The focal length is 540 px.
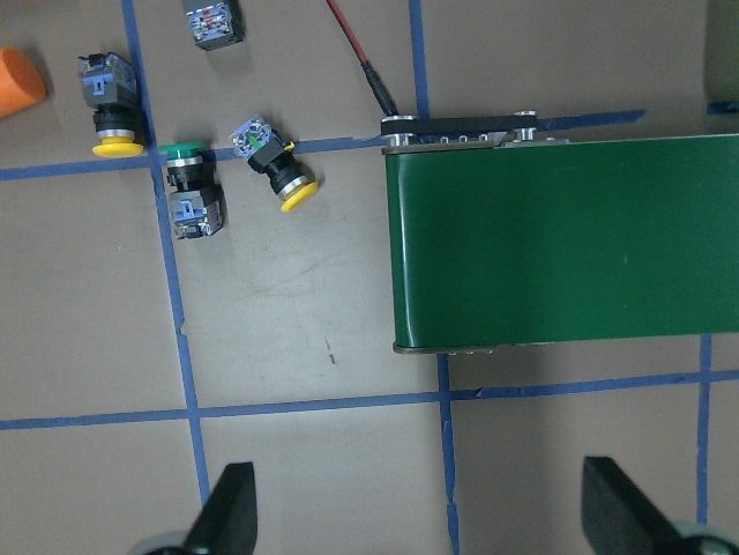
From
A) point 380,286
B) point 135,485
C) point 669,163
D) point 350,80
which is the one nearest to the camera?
point 669,163

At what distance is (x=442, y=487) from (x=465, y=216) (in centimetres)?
27.7

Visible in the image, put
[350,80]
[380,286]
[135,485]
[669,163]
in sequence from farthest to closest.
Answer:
[135,485] > [380,286] > [350,80] > [669,163]

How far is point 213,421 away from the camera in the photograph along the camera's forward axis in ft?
1.69

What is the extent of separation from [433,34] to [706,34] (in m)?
0.23

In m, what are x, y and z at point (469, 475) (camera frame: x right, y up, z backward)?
(0.094, -0.190, -0.520)

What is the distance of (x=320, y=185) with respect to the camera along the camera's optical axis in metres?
0.47

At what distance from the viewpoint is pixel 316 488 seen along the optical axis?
52.6 cm

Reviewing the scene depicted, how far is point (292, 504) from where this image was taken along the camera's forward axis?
1.739 feet

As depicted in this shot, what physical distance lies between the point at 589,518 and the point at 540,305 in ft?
0.94

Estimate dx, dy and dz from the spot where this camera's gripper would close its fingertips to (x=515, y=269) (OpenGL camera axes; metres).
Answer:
(0.097, 0.065, -0.249)

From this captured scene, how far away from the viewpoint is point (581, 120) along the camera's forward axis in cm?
45.6

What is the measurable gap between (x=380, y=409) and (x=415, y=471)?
0.07 meters

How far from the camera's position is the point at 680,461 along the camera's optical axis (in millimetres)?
511

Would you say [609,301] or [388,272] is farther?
[388,272]

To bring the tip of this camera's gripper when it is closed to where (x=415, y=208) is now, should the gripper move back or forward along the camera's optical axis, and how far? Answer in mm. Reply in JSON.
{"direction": "forward", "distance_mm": 242}

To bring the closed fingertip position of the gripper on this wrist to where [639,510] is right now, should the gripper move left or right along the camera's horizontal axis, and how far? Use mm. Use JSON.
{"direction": "right", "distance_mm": 45}

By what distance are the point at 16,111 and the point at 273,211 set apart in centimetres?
24.0

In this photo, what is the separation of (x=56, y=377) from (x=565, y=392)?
483mm

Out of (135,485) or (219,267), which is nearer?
(219,267)

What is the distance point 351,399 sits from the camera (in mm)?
508

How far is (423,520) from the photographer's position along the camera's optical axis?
1.738 feet

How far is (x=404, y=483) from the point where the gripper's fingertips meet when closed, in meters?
0.39

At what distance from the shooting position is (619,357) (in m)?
0.49

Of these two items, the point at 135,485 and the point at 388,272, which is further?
the point at 135,485

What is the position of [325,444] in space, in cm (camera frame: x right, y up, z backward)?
(-4.6, -15.9, -51.7)

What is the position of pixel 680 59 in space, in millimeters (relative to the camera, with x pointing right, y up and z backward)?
(257, 184, -445)
